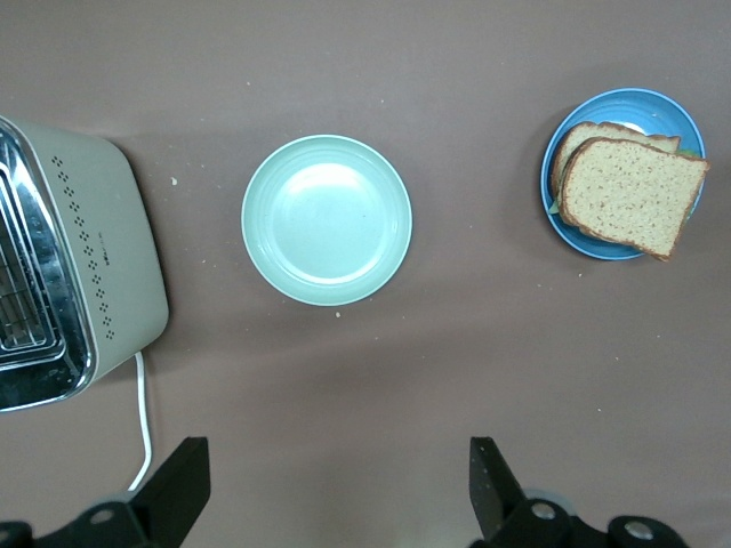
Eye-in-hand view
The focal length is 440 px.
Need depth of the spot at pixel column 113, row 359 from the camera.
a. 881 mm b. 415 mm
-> b.
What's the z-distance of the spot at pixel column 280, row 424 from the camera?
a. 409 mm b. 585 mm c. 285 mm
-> b.
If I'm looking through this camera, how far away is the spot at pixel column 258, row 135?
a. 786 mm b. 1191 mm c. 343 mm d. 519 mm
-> d.
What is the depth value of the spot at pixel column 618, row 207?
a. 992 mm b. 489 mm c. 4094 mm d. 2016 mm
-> b.
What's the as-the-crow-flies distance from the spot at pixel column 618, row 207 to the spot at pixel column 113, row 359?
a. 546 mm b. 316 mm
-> a.
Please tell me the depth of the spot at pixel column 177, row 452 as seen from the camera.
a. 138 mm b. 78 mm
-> a.
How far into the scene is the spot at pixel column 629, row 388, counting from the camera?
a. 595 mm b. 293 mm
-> a.
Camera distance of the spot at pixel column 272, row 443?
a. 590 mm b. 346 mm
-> a.
